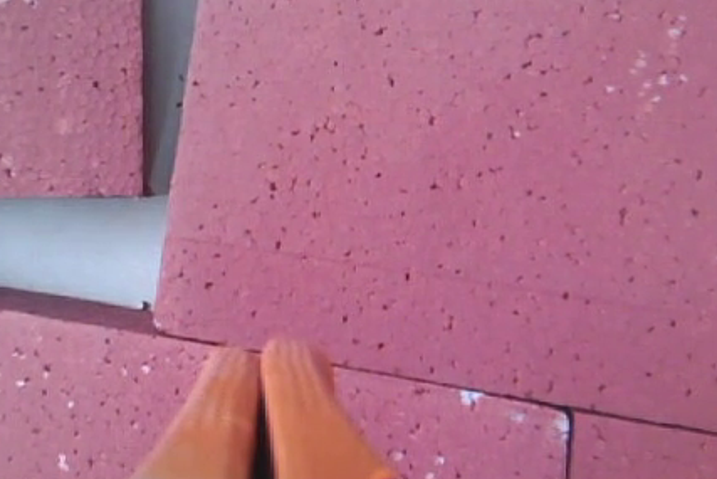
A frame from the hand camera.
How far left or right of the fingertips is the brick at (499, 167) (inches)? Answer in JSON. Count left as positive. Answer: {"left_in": -2.4}
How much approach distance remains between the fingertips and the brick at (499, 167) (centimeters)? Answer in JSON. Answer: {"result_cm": 10.2}
